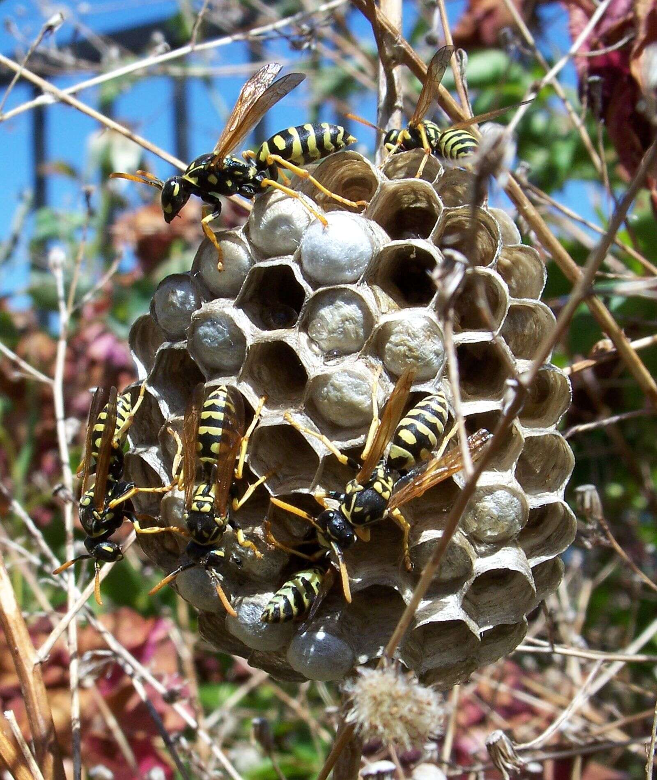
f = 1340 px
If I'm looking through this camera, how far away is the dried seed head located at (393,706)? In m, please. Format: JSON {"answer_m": 0.086}
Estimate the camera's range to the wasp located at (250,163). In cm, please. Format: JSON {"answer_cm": 11.0}
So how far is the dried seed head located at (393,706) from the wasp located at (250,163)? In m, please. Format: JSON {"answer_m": 0.047}
